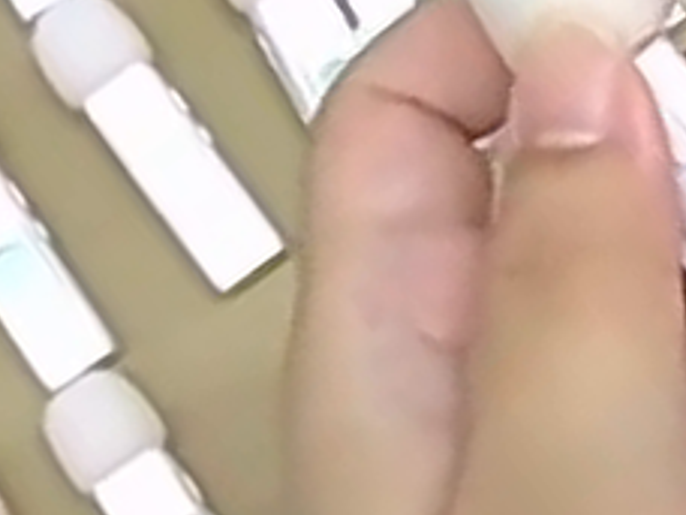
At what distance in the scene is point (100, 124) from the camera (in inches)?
15.39

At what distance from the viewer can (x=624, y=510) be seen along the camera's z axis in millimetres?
195

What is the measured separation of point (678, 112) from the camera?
217 millimetres

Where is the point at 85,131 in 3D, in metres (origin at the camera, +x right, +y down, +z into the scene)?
(-0.050, -0.024, 0.396)

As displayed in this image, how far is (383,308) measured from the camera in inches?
8.68

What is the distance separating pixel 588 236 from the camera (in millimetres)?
202

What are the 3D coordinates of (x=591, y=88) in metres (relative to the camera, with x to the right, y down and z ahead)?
(0.026, -0.017, 0.210)

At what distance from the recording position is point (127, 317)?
389mm

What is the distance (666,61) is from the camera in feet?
0.715

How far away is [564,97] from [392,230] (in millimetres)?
27

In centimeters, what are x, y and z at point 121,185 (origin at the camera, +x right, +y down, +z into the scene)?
(-4.2, -1.4, 39.4)

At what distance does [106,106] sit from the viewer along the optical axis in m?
0.391

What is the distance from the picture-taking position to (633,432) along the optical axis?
0.197 metres

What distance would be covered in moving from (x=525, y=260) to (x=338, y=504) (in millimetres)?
31
